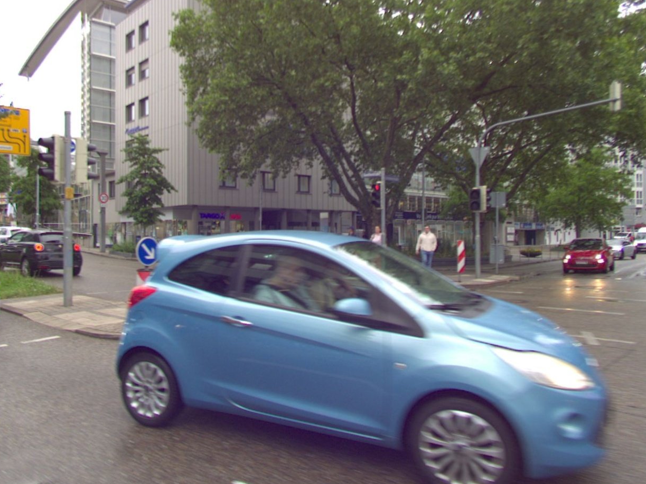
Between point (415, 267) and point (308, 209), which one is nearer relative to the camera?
point (415, 267)

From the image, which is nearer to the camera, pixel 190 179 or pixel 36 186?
pixel 190 179

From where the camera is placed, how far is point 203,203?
38345 mm

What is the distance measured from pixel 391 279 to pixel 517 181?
133 ft

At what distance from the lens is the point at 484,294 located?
4033 mm

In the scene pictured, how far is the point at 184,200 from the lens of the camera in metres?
37.6

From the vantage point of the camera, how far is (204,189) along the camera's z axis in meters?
38.4

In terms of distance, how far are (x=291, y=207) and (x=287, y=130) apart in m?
15.4

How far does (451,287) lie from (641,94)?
2204 cm

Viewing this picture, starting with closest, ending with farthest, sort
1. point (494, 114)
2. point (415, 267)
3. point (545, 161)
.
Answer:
point (415, 267)
point (494, 114)
point (545, 161)

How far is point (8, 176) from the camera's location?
174ft

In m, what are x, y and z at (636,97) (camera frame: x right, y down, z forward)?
(12.32, -5.60, 22.29)

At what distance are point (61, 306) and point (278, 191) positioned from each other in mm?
34734

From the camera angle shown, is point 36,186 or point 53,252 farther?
point 36,186

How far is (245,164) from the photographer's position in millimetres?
34021

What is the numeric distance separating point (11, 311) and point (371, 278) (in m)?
8.06

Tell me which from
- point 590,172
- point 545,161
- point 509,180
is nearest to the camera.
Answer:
point 545,161

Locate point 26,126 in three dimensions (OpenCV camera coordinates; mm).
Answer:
(-16164, -6127, 26956)

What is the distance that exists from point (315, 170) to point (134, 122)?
1611cm

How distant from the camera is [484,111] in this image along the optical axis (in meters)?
33.3

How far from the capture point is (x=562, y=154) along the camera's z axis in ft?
113

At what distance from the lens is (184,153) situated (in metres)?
37.6

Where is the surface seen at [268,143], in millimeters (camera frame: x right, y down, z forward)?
(-3134, -5445, 29635)
